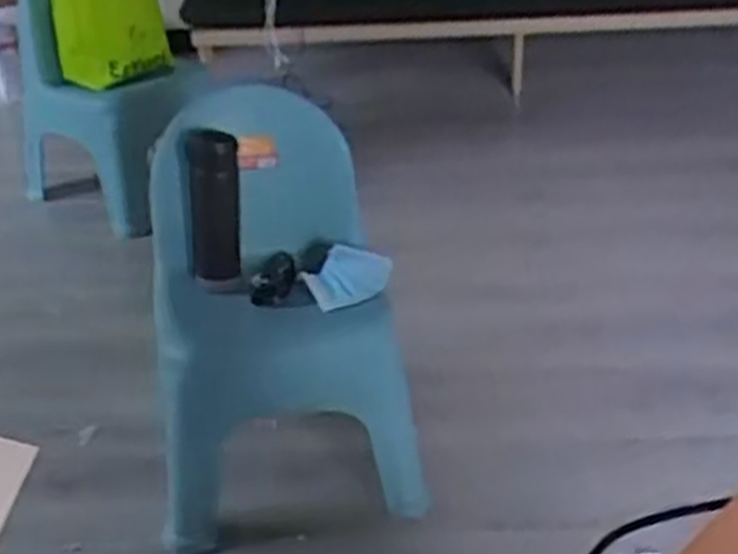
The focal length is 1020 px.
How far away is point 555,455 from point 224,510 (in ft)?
1.996

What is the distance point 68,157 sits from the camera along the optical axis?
8.865 feet

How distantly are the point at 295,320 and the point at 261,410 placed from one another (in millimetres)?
153

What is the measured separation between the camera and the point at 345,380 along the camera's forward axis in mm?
1592

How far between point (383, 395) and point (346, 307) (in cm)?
17.5

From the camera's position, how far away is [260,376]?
1.521 m

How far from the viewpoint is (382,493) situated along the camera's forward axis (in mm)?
1693

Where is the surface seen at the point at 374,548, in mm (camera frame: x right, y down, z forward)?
(8, 403, 1522)

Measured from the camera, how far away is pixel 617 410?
1954 mm

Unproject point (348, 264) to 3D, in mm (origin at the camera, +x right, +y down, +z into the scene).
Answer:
(-33, -19, 1610)

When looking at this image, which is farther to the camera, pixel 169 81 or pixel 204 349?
pixel 169 81

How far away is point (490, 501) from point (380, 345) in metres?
0.325

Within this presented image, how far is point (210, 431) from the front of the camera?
1.523m

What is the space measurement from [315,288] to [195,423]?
27.9 centimetres

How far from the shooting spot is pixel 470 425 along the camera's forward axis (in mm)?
1806

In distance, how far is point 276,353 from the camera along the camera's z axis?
4.973ft

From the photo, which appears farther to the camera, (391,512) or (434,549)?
(391,512)

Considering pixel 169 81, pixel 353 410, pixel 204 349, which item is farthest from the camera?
pixel 169 81

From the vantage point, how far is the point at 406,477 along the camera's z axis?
1.710m

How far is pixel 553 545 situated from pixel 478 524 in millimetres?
130

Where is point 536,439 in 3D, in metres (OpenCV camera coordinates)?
(0.298, 0.290, 1.832)

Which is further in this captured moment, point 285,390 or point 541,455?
point 541,455

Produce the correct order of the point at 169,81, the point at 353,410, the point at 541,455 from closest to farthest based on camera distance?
1. the point at 353,410
2. the point at 541,455
3. the point at 169,81
